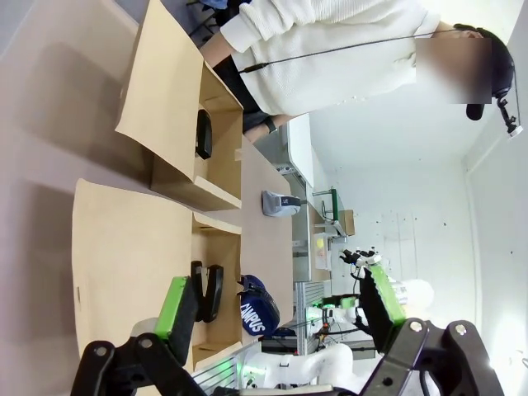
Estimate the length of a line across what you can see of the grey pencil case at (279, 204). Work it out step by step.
True span ≈ 7.9 cm
Edge pixels: (277, 217), (282, 194)
Apparent span = √((282 − 277)² + (217 − 194)²) = 24 px
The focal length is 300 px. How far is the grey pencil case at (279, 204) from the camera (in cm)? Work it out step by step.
Distance = focal length × true span ÷ apparent span = 300 × 7.9 ÷ 24 = 98.8 cm
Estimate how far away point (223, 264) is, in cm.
60.9
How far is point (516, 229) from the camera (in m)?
2.168
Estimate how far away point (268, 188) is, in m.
1.043
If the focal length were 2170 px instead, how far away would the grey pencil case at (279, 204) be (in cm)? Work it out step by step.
Distance = focal length × true span ÷ apparent span = 2170 × 7.9 ÷ 24 = 714.3 cm
